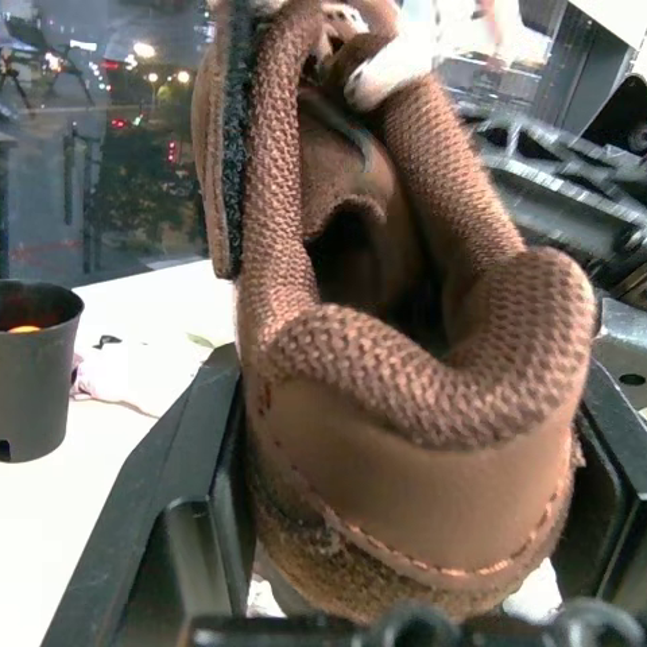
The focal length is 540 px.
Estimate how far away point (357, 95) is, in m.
0.070
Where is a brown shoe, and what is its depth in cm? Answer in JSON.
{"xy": [419, 434], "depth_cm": 5.3}
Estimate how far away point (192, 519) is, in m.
0.061
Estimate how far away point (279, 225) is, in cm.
6.6
